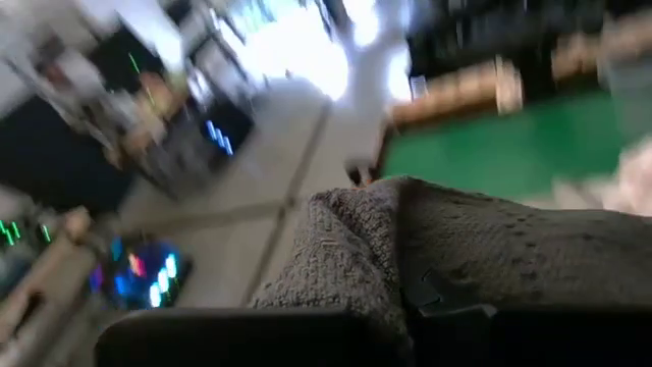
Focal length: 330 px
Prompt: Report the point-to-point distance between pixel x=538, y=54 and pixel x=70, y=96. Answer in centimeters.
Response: 358 cm

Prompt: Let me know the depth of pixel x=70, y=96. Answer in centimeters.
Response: 291 cm

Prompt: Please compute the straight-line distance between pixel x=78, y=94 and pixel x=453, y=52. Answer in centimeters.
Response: 340 cm

